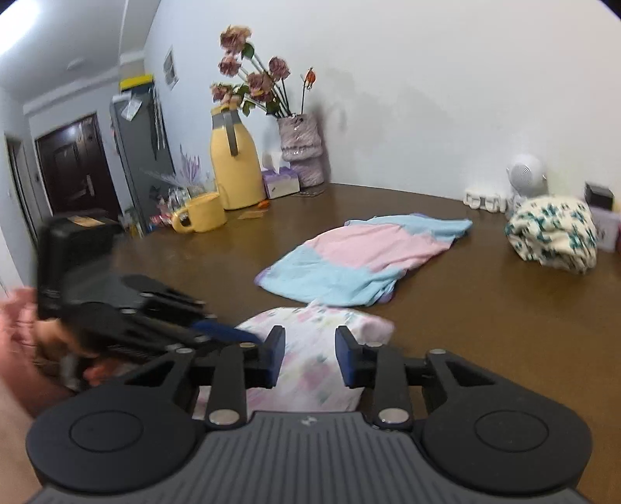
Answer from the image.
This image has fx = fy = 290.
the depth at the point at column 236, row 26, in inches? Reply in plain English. It's roughly 21.8 in from the lens.
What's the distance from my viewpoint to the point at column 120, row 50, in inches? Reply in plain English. It's about 86.5 in away.
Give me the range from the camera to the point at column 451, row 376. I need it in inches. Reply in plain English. I'd say 2.7 in.
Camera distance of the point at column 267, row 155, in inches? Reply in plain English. Around 33.3 in.
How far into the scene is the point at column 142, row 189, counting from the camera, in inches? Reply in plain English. About 102.1 in.
